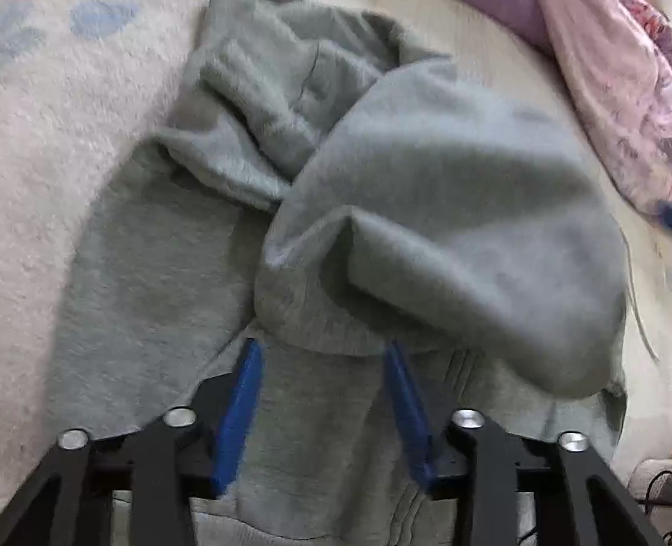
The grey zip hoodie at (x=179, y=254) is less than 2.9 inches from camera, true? nope
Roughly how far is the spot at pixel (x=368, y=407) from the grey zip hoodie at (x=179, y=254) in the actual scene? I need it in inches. 5.1 inches
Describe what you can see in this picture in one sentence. A rumpled, partly folded grey garment lies spread out in front of two gripper fingers, with pink patterned fabric in a corner of the view.
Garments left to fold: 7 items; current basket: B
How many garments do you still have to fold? I still have 7 items left to fold.
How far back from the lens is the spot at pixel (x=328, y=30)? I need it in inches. 9.5 inches
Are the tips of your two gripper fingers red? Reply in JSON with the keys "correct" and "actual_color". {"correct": false, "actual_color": "blue"}
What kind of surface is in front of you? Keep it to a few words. A pale, soft-looking fabric surface
